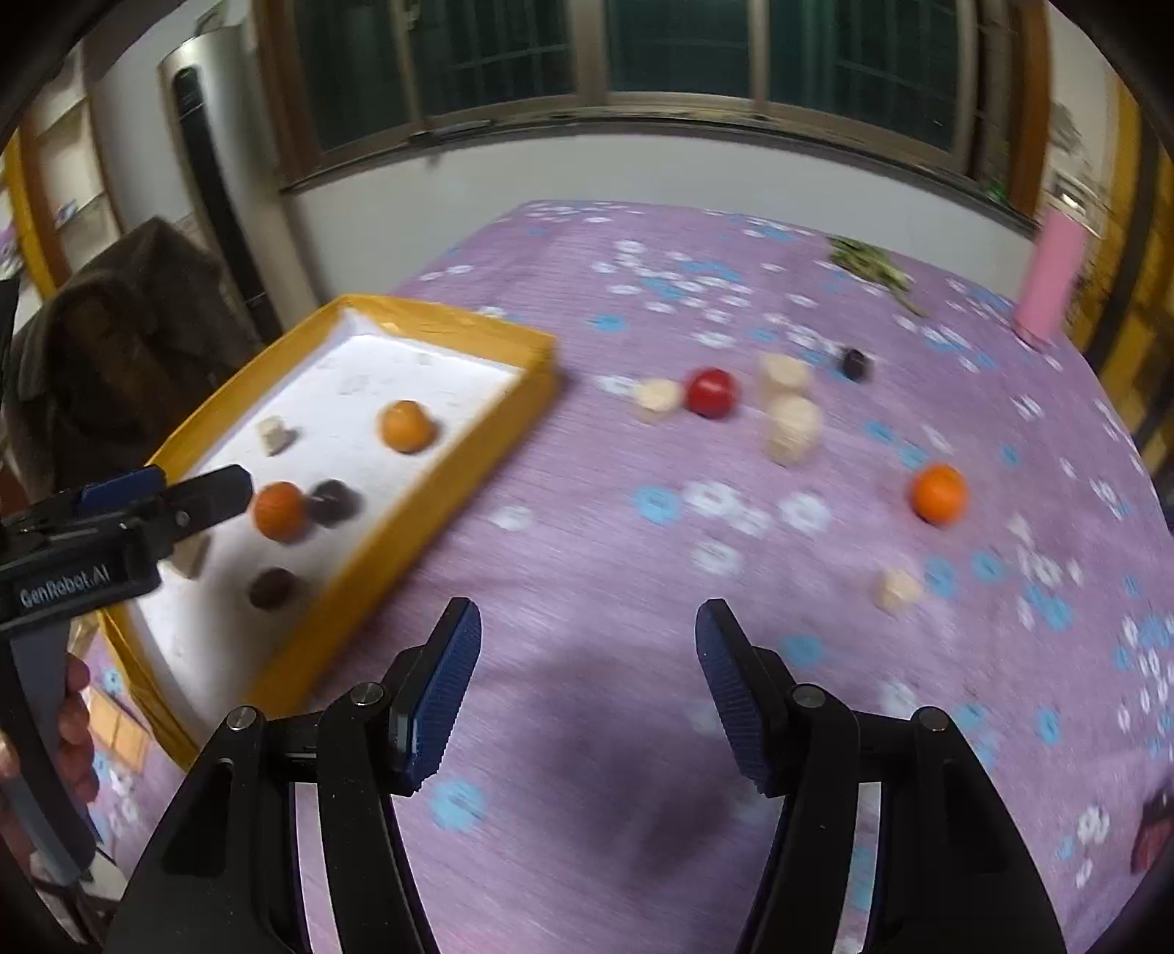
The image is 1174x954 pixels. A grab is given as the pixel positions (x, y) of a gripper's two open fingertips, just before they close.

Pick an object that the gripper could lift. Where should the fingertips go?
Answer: [[245, 583], [307, 601]]

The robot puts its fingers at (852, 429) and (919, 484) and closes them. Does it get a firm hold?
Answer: No

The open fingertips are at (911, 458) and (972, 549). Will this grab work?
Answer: Yes

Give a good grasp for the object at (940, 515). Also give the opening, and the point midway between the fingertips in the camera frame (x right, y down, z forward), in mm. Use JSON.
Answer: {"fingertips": [[897, 474], [964, 535]], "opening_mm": 55, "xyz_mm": [197, 8, 200]}

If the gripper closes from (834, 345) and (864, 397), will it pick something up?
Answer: Yes

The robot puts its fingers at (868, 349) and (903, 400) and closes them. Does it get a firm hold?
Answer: No

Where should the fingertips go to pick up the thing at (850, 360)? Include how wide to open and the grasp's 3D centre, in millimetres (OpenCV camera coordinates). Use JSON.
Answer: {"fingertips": [[828, 355], [876, 386]], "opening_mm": 45, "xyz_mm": [198, -88, 281]}

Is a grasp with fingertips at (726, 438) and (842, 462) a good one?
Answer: Yes

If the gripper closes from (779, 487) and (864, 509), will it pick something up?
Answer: No

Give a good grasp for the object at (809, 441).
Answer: [[746, 429], [826, 459]]

